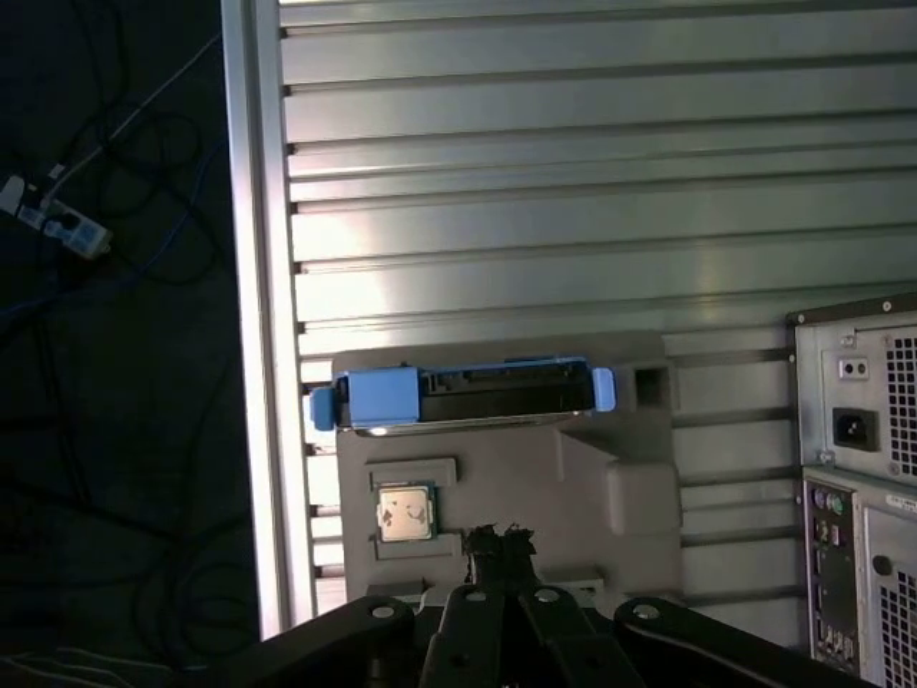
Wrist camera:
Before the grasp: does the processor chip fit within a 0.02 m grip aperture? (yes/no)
No.
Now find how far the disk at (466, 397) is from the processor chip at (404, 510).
Around 0.158 m.
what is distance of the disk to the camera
Looks like 0.217 m.
